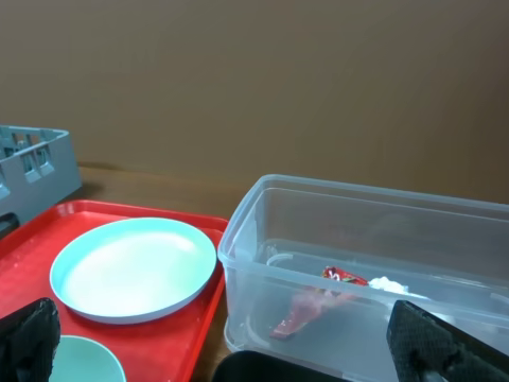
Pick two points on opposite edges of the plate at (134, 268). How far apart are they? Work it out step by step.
Physical size ≈ 17.7 cm
Edge pixels: (51, 270), (213, 270)
Apparent size = 213 - 51 = 162 px
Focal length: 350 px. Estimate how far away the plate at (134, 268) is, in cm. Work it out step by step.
Depth = focal length · physical size / apparent size = 350 · 17.7 / 162 = 38.2 cm
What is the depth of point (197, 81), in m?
0.587
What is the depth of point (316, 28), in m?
0.504
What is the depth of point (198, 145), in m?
0.637
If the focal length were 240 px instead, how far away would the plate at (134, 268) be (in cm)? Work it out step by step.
Depth = focal length · physical size / apparent size = 240 · 17.7 / 162 = 26.2 cm
